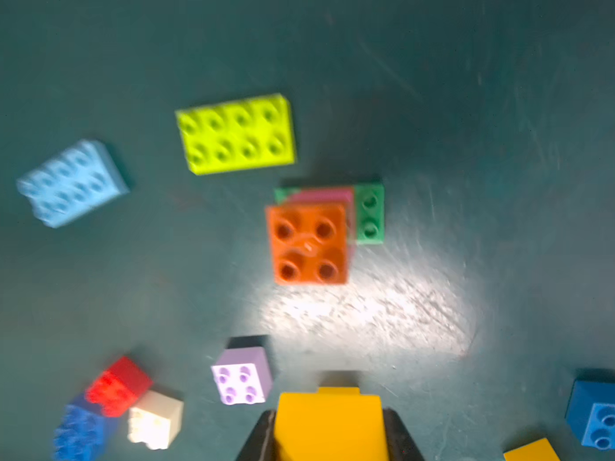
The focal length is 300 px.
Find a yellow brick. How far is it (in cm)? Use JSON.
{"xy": [237, 135], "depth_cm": 16.9}
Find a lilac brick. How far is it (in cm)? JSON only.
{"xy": [240, 371], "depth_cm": 20.8}
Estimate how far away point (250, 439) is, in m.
0.082
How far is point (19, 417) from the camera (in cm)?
29.7
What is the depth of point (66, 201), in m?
0.199
